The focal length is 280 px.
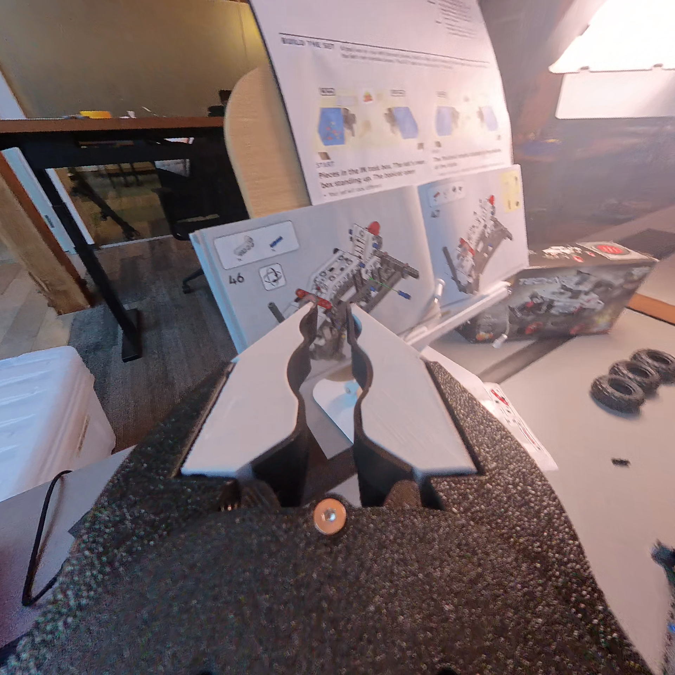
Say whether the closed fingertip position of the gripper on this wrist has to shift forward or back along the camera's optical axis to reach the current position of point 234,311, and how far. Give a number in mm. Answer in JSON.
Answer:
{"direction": "forward", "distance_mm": 36}

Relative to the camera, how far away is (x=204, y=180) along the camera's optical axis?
6.020 ft

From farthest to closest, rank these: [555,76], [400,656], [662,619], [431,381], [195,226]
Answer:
[195,226], [555,76], [662,619], [431,381], [400,656]

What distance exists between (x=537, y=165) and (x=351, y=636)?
677 mm

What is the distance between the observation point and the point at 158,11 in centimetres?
231.8

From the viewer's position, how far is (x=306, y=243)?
0.206 meters

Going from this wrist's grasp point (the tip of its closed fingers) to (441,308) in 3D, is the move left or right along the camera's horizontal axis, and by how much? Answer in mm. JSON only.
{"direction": "right", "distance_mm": 107}

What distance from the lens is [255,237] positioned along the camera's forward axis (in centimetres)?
19.0

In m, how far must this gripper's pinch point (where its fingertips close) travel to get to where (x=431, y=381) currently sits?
0.076

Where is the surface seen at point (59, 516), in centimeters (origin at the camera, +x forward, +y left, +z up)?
(30.1, 29.6, -19.1)

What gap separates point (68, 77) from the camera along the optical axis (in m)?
2.256

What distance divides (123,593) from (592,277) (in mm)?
607

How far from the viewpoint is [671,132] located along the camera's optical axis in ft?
1.463

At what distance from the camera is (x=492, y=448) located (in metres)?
0.069

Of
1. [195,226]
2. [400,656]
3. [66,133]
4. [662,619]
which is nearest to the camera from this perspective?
[400,656]

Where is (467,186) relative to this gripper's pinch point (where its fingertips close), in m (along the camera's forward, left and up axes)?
(0.136, -0.132, 0.140)

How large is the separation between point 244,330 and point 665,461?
19.50 inches

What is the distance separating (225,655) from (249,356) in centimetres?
7.2

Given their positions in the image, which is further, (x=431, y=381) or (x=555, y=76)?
(x=555, y=76)

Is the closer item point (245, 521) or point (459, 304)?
point (245, 521)

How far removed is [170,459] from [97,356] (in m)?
1.971

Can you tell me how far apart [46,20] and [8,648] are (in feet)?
12.100

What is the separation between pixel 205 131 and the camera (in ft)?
3.814

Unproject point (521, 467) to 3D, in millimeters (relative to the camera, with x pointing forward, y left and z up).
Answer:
(65, -42, -30)

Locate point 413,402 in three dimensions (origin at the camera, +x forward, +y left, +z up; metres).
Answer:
(0.082, -0.022, -0.019)

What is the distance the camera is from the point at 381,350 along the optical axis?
103 millimetres

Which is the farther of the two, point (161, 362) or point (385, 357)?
point (161, 362)
